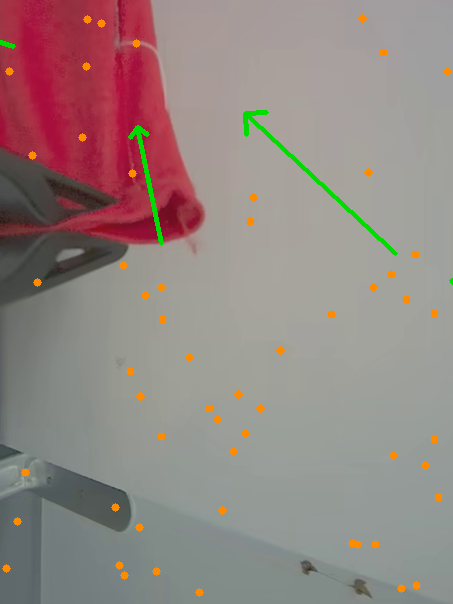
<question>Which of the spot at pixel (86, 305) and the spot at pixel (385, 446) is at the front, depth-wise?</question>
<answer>the spot at pixel (385, 446)</answer>
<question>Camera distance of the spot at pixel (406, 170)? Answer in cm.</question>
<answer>25.8 cm</answer>
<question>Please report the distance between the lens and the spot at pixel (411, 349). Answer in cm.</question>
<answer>26.3 cm</answer>
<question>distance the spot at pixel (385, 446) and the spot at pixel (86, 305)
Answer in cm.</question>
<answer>25.8 cm</answer>
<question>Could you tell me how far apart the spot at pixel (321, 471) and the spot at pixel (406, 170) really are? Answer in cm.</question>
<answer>18.1 cm</answer>
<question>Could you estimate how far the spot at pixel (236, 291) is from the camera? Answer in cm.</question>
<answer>31.6 cm</answer>
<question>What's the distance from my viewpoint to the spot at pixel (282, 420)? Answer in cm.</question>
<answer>30.3 cm</answer>
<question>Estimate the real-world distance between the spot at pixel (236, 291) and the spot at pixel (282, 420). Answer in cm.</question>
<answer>8.5 cm</answer>
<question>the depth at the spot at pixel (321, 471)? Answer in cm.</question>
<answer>29.2 cm</answer>
